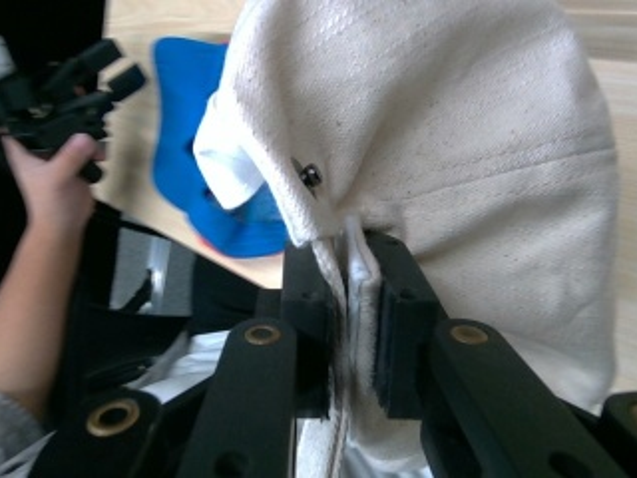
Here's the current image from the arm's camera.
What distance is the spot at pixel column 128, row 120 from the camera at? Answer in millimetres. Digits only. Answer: 512
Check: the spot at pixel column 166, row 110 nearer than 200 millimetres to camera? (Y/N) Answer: N
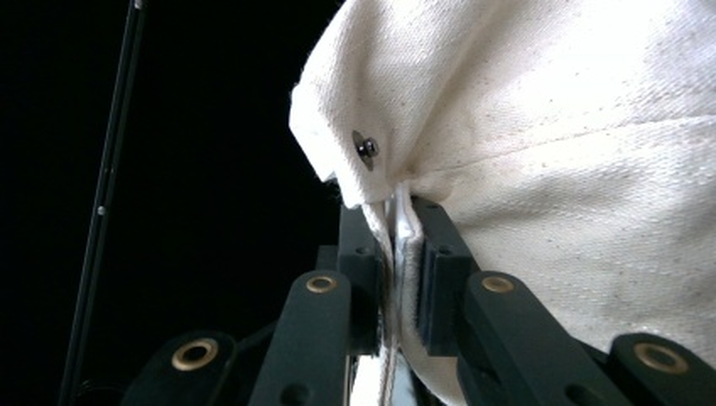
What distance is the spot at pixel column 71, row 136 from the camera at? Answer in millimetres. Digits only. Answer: 890
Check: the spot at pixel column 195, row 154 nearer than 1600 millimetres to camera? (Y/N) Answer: Y
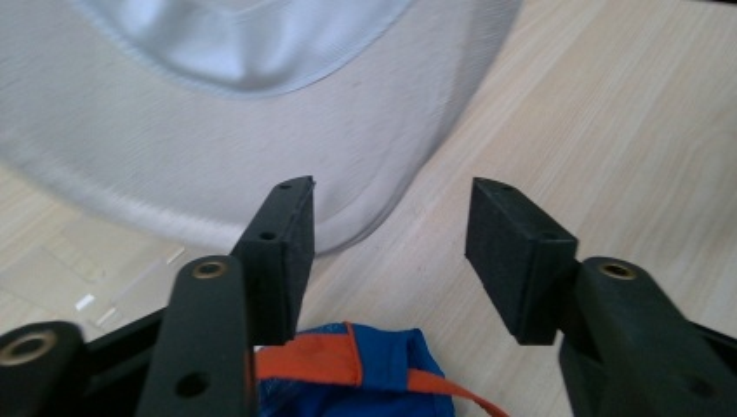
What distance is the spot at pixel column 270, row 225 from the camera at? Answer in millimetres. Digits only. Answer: 86
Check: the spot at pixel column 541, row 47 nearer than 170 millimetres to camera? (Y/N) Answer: N
